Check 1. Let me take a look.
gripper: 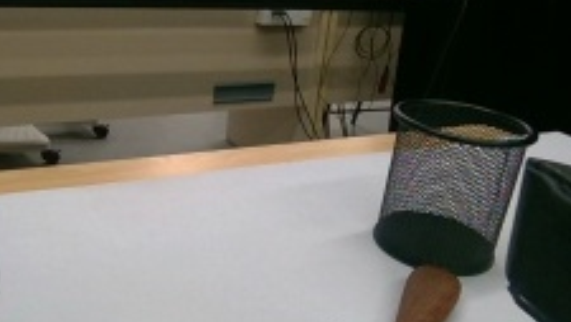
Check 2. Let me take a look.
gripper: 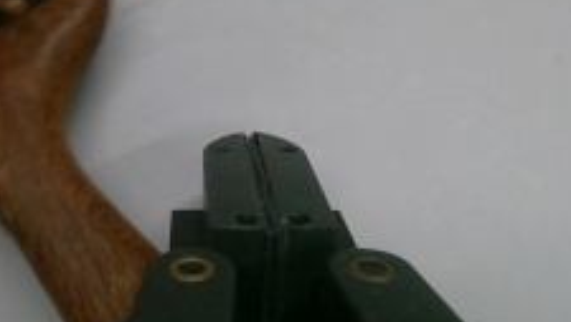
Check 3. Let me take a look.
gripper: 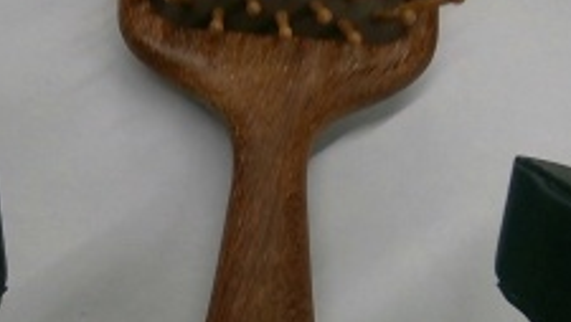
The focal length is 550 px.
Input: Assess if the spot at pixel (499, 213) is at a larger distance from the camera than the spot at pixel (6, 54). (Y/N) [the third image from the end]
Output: N
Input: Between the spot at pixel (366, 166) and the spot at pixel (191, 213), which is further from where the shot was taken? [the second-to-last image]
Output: the spot at pixel (366, 166)
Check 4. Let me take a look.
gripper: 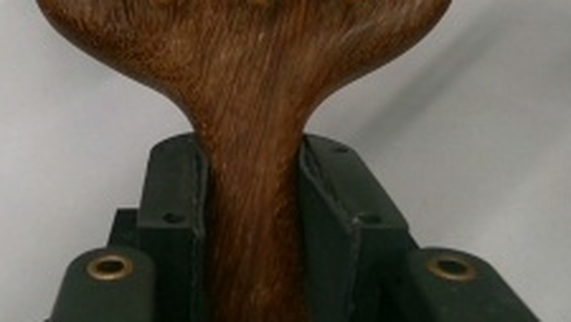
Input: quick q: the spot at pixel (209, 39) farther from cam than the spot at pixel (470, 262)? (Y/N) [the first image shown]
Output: Y
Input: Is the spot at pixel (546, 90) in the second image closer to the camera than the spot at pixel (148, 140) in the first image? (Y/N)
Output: Y
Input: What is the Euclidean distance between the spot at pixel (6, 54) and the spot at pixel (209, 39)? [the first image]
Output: approx. 1.8 ft
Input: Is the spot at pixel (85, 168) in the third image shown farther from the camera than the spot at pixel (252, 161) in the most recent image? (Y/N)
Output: Y
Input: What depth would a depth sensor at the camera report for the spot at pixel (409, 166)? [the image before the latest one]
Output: approx. 0.5 ft
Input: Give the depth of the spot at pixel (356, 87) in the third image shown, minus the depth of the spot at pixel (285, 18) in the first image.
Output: -5.0 ft
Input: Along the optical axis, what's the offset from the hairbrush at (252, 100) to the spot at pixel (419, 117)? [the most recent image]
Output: approx. 0.4 ft
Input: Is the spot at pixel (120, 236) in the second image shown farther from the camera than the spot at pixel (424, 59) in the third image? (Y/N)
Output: N
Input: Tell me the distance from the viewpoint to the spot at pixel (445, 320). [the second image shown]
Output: approx. 0.2 ft
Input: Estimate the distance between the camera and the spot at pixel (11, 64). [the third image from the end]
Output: approx. 0.3 ft
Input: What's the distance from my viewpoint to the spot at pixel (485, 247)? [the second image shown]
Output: approx. 0.4 ft
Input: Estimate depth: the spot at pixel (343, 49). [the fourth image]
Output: approx. 0.3 ft
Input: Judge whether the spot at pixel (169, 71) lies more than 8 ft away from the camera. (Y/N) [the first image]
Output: N
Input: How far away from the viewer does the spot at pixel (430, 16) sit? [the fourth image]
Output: approx. 0.3 ft
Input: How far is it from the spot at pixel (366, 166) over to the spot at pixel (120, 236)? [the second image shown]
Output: approx. 0.2 ft
